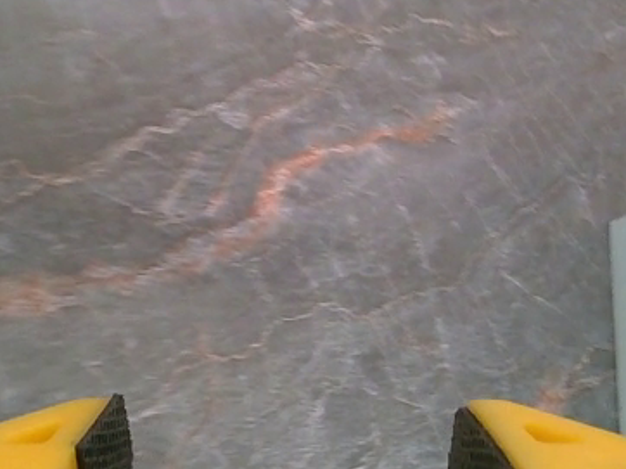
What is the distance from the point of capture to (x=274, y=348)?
19.5 centimetres

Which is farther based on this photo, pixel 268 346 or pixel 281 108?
pixel 281 108

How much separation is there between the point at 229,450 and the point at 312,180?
0.273ft

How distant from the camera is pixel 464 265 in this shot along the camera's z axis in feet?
0.755

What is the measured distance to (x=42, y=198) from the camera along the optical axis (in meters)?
0.179

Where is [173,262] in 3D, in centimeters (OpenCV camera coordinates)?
(-3.9, 0.7, 18.9)

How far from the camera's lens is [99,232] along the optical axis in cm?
18.3

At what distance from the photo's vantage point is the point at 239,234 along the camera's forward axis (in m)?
0.200

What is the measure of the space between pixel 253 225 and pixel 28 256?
63mm

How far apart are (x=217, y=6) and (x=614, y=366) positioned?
0.603 ft

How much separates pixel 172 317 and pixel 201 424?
29mm

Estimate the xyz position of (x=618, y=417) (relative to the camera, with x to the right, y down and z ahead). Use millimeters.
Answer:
(103, 61, 239)

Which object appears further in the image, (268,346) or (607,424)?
(607,424)

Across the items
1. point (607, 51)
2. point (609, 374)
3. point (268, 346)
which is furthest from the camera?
point (607, 51)

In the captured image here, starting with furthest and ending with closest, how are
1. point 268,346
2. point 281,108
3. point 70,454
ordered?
point 281,108 → point 268,346 → point 70,454

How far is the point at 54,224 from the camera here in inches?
7.04

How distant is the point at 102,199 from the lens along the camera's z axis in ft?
0.610

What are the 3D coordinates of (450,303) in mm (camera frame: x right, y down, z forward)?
(44, 22, 224)

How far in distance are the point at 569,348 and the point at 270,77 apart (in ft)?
0.448

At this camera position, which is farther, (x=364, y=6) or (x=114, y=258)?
(x=364, y=6)

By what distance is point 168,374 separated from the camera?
0.181m

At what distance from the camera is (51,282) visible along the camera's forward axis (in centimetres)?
17.4

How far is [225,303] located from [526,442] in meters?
0.124
